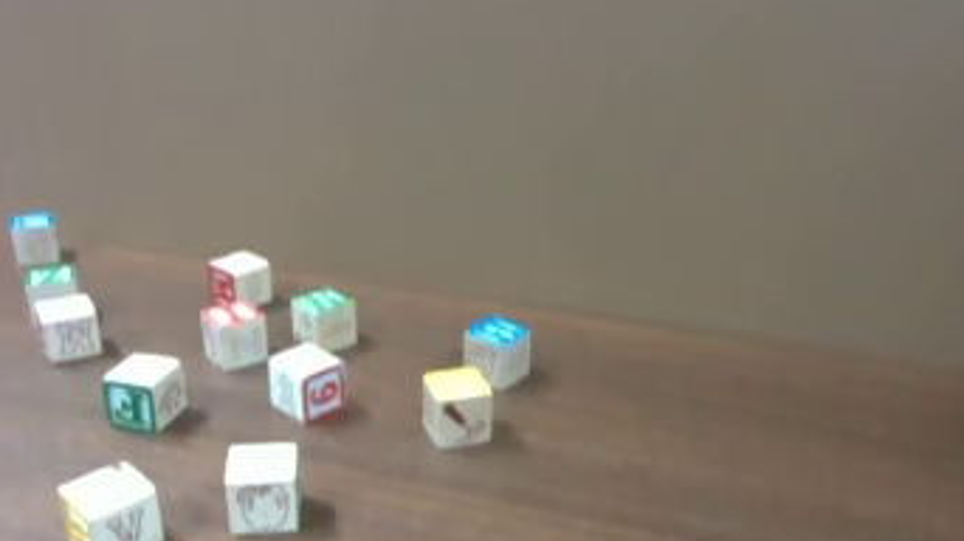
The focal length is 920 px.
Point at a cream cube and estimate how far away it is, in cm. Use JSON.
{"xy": [111, 497], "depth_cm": 38.2}
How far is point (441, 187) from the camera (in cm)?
64.4
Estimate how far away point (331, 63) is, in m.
0.627
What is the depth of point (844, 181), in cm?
56.9
